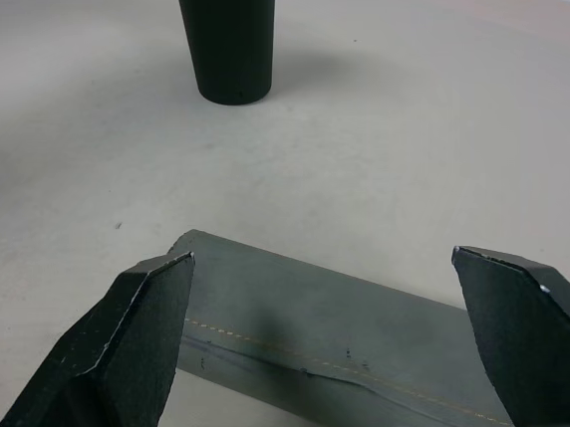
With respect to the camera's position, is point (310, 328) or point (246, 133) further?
point (246, 133)

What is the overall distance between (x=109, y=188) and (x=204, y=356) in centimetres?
12.4

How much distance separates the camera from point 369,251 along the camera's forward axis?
0.639 ft

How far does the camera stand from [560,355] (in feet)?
0.21

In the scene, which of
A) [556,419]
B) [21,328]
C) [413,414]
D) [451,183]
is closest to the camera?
[556,419]

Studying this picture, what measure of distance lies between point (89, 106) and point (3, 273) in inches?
5.65

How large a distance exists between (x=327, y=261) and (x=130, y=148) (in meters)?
0.15

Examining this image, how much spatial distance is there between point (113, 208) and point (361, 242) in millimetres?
132

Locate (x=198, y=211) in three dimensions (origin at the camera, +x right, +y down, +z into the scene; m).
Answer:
(-0.046, -0.001, 0.210)

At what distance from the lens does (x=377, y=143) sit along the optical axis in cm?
26.2

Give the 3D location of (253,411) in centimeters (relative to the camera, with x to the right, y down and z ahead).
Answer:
(-1.1, 6.9, 13.5)

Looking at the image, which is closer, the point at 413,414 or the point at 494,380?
the point at 494,380

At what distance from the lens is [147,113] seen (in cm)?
27.4

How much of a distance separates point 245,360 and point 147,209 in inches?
4.15

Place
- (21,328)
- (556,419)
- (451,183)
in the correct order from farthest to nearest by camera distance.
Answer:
(451,183), (21,328), (556,419)

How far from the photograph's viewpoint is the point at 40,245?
19.0 centimetres

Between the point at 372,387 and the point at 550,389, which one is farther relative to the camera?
the point at 372,387

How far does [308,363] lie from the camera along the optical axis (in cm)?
14.1

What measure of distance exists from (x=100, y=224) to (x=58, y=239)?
2.1cm

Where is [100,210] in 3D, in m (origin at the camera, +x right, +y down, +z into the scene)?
(-0.098, -0.002, 0.207)

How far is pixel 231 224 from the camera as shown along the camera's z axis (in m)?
0.20

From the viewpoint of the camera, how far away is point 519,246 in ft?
0.66

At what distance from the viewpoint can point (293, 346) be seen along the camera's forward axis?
14.6cm
